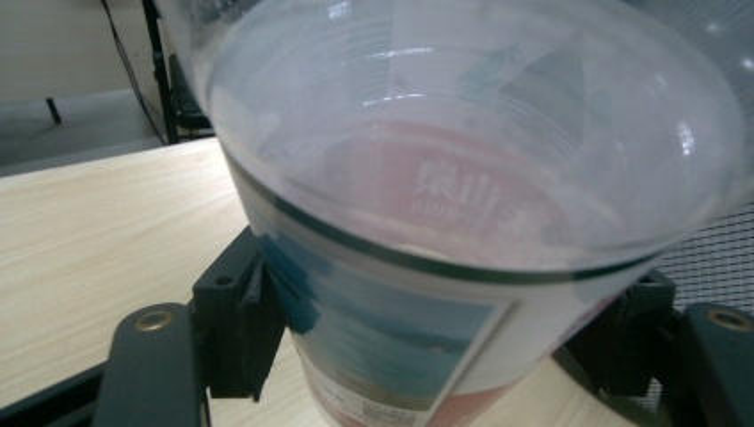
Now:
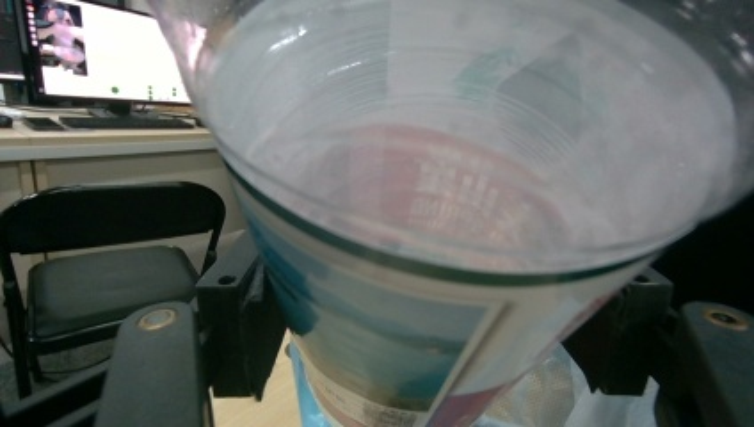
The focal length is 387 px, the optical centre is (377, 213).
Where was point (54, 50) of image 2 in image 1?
out of view
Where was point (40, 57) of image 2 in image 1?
out of view
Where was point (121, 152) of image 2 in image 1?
out of view
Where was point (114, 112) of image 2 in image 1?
out of view
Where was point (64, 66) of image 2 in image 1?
out of view
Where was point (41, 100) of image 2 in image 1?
out of view
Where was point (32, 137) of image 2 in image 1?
out of view
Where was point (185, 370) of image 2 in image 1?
on the gripper
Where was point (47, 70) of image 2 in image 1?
out of view
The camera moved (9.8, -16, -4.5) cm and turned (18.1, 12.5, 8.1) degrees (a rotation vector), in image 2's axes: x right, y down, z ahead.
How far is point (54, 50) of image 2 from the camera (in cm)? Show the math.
Match in image 1: out of view, so can't triangulate
Depth by eye ≈ 138.3 cm
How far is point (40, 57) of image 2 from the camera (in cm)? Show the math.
Match in image 1: out of view, so can't triangulate
Depth by eye ≈ 135.5 cm
